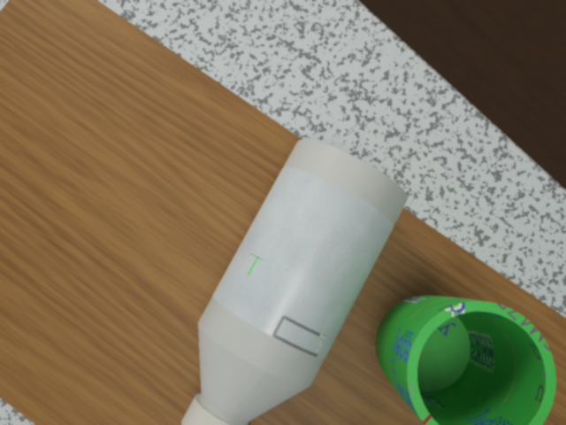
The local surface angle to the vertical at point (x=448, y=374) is 90 deg.
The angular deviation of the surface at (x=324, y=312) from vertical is 53 deg.
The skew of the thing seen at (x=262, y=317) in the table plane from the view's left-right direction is 62 deg.
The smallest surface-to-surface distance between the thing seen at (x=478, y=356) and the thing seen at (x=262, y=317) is 20 mm.
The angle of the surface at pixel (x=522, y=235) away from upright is 90 deg.
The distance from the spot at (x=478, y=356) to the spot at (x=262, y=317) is 117 mm.
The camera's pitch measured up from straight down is 6 deg.
